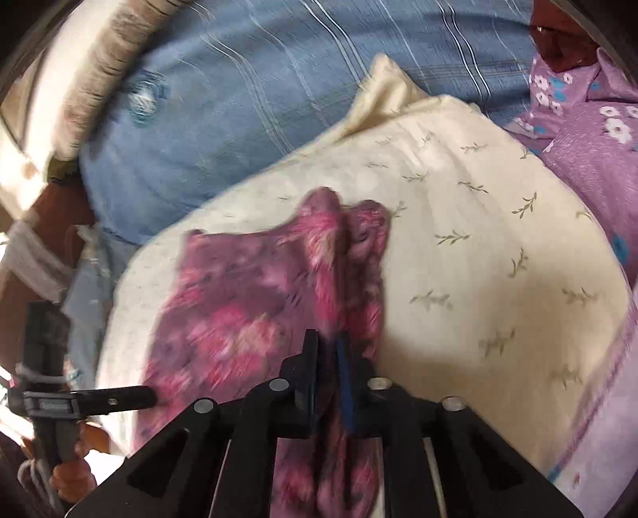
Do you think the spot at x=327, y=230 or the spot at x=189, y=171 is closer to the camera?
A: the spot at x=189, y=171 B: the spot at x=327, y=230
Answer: B
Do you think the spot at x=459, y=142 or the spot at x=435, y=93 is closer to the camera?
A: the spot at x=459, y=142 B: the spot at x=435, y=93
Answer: A
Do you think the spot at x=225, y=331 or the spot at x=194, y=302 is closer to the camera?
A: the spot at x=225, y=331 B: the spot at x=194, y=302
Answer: A
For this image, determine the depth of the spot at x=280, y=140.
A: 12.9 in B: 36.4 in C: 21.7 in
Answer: A
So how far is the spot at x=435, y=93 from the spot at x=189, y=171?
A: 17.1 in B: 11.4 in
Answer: A
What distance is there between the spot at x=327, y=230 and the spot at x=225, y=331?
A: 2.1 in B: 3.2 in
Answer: B
